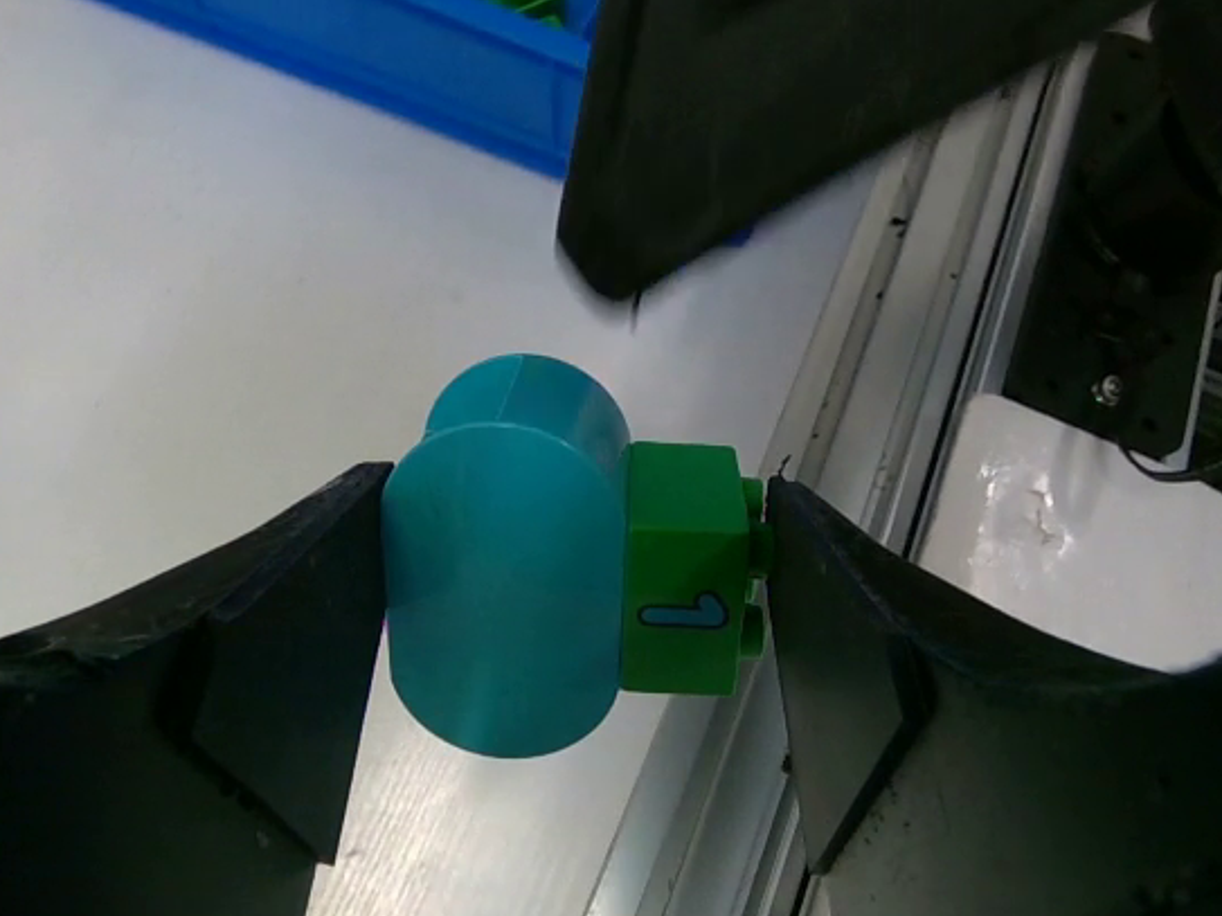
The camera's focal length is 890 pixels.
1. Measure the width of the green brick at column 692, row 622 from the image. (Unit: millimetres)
About 19 millimetres.
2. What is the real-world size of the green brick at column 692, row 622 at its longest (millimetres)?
About 41 millimetres.
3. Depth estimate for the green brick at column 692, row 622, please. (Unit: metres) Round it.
About 0.14 metres.
